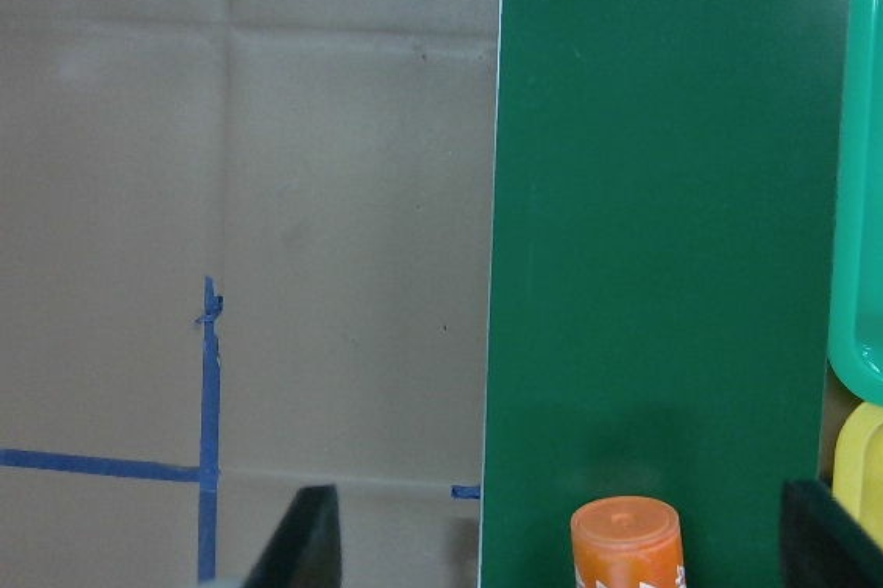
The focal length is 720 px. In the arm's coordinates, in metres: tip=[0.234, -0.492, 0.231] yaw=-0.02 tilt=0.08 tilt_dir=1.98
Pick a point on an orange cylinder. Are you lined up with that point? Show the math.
Orange cylinder: at (626, 535)
Where the gripper would land: (543, 363)
Gap right in the picture ~ 0.030 m
Gap up in the picture ~ -0.061 m
Picture right, in the arm's axes = (cos(yaw), sin(yaw)) = (cos(-0.02), sin(-0.02)) = (1.000, -0.020)
Picture up, in the arm's axes = (-sin(yaw), cos(yaw)) = (0.020, 1.000)
Move = gap right * picture right + gap up * picture up = 0.030 * (1.000, -0.020) + (-0.061) * (0.020, 1.000) = (0.029, -0.062) m
Target = tip + move = (0.234, -0.492) + (0.029, -0.062) = (0.263, -0.554) m
Distance to move = sqrt(0.029**2 + (-0.062)**2) = 0.068 m
Lined up (within 0.02 m)? 0.068 >= 0.02, so no
